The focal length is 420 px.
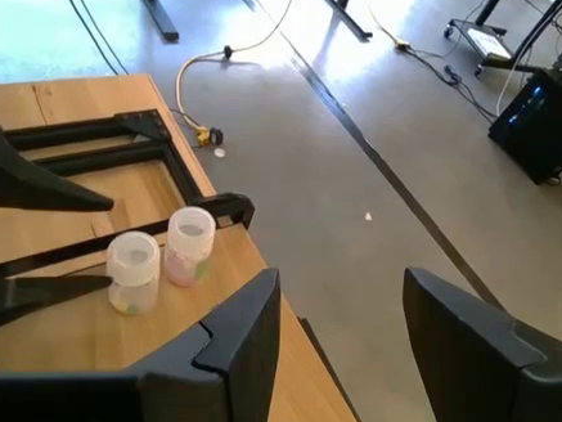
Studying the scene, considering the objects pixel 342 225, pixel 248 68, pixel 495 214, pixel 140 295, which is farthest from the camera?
pixel 248 68

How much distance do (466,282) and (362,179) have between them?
664 millimetres

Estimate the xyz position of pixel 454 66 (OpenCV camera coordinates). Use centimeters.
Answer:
(130.2, -108.5, 302.8)

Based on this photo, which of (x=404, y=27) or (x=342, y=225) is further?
(x=404, y=27)

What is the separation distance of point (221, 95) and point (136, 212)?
167.5 centimetres

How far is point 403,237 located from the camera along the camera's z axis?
1.825 meters

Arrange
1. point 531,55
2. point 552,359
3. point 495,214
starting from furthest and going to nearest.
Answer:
point 531,55, point 495,214, point 552,359

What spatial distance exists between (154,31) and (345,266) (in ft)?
5.366

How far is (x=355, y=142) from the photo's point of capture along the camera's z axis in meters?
2.159

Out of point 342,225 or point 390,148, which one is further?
point 390,148

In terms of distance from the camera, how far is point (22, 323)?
28.4cm

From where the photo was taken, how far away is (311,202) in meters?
1.816

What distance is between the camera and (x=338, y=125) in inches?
86.89

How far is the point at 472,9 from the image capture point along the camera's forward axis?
12.727 feet

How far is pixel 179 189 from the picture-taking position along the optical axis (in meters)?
0.564

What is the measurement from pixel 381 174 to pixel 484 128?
1035 millimetres

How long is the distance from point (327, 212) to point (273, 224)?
0.860 feet

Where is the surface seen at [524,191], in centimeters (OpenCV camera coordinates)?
(140.2, -11.5, 230.0)

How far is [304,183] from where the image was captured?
187.7cm

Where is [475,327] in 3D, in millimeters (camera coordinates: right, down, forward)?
(33, 20, 69)

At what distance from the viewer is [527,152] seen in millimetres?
2420

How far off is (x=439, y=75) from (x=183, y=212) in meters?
2.995

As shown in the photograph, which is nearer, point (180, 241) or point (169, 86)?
point (180, 241)
